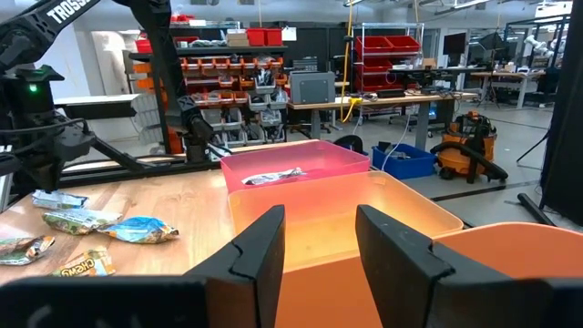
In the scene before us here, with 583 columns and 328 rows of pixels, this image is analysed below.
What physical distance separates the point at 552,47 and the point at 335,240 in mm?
6147

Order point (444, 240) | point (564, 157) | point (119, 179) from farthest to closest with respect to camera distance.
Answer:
point (564, 157) > point (119, 179) > point (444, 240)

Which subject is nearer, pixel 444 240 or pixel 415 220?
pixel 444 240

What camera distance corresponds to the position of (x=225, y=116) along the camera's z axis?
7.615ft

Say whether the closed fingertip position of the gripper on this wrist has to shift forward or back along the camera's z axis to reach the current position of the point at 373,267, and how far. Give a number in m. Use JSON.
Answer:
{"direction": "back", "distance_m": 0.020}

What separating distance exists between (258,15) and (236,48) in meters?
2.401

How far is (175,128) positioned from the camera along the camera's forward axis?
2.275ft

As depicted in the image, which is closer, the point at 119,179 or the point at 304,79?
the point at 119,179

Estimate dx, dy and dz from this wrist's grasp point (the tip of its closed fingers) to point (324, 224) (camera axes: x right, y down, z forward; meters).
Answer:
(0.039, 0.076, 0.361)

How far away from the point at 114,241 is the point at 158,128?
2504 millimetres

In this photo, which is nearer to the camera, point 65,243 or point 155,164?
point 65,243

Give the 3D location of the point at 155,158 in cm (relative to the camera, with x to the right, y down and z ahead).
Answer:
(-36.8, -1.9, 78.6)

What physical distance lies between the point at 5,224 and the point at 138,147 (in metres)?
2.931

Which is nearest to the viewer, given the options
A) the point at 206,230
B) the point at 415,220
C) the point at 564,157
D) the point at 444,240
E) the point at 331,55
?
the point at 444,240

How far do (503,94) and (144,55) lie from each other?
553.3cm

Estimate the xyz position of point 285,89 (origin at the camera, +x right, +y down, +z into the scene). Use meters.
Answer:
(-0.062, -0.608, 2.389)

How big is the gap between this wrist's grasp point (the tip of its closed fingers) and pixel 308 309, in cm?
11.7

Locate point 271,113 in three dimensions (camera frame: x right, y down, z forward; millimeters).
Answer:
(-175, -407, 2332)

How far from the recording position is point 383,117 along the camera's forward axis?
457.6 cm

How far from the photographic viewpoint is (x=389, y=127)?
3.924 m

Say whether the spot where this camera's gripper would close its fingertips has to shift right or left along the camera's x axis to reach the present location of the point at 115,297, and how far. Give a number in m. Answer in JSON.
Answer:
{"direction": "left", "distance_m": 0.032}

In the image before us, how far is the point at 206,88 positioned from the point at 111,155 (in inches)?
65.57

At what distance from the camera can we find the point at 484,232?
0.713ft

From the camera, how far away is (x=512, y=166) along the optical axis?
2.884m

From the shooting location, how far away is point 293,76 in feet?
7.491

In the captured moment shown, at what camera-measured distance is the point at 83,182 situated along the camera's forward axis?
67.7 cm

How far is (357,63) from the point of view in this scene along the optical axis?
11.505 ft
